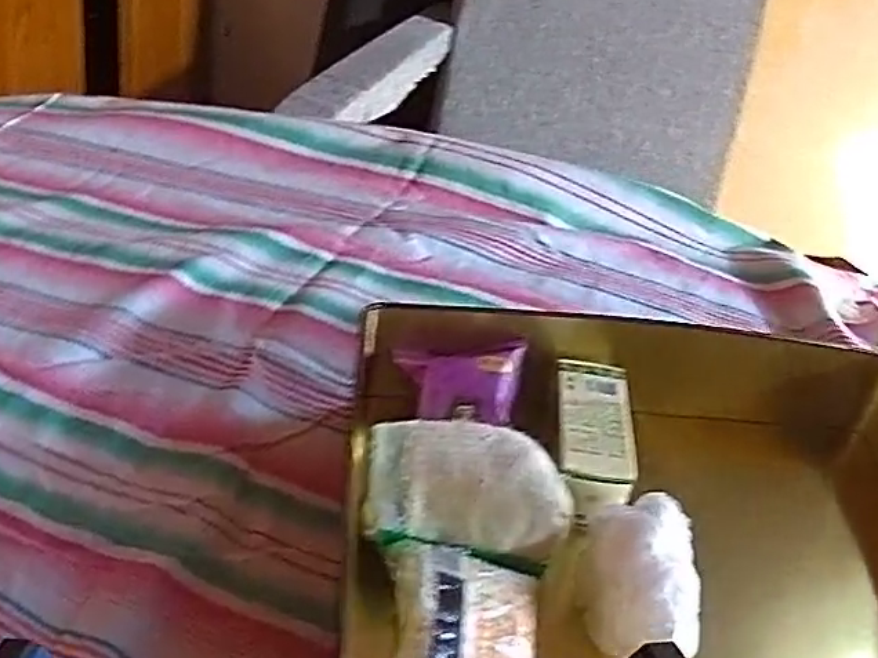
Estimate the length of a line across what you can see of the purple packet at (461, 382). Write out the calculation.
True size ≈ 4.5 cm
Edge pixels: (414, 382), (519, 382)
Size in pixels = 519 - 414 = 105 px
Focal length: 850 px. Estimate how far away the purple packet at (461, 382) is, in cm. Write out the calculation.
Depth = focal length · true size / size in pixels = 850 · 4.5 / 105 = 36.4 cm
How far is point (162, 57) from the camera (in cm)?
122.4
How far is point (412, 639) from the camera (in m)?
0.251
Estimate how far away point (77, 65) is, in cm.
108.4
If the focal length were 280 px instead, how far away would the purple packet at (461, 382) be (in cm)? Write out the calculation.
Depth = focal length · true size / size in pixels = 280 · 4.5 / 105 = 12.0 cm
